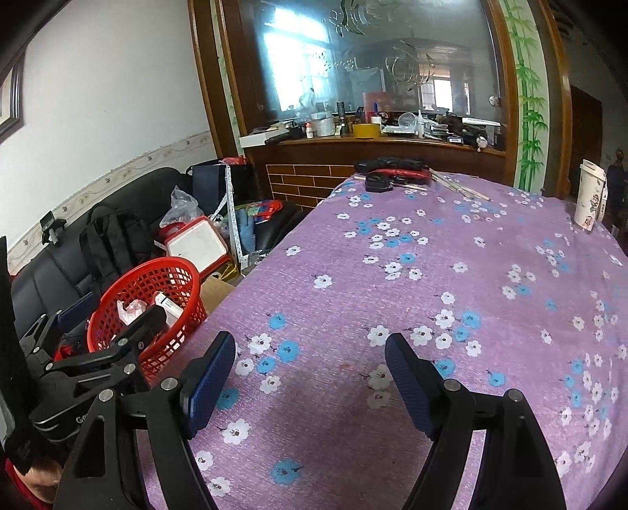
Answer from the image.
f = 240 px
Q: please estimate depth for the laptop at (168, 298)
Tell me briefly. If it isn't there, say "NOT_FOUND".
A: NOT_FOUND
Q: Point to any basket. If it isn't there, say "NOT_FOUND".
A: (157, 283)
